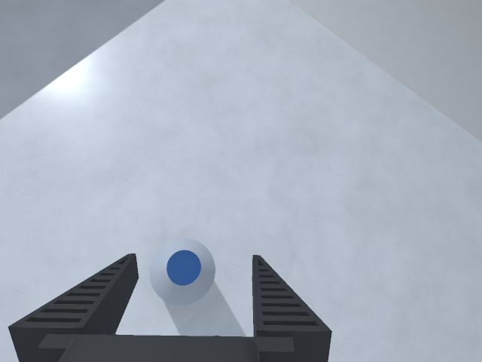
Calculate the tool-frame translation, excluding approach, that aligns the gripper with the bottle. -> Left by 2.8 centimeters, down by 7.1 centimeters.
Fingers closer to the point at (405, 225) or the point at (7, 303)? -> The point at (7, 303).
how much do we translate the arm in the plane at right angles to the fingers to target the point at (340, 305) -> Right by 15.6 centimeters, down by 20.6 centimeters.
